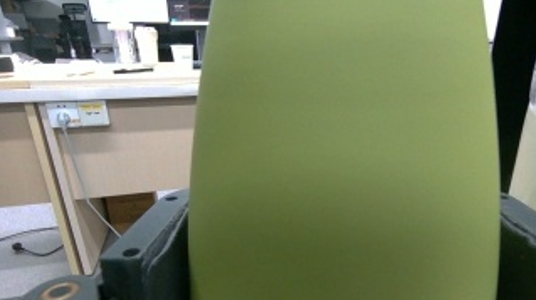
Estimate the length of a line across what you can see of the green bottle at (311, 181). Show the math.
True span ~ 5.4 cm
Endpoints: (190, 181), (498, 181)
Apparent span = 498 - 190 = 308 px
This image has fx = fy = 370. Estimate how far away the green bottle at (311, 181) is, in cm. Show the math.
Distance from the camera = focal length * true span / apparent span = 370 * 5.4 / 308 = 6.5 cm
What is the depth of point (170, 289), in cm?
7.6
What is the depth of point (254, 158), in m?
0.061
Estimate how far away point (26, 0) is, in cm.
377.1
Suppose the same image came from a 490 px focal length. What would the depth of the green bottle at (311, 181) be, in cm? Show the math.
Distance from the camera = focal length * true span / apparent span = 490 * 5.4 / 308 = 8.6 cm
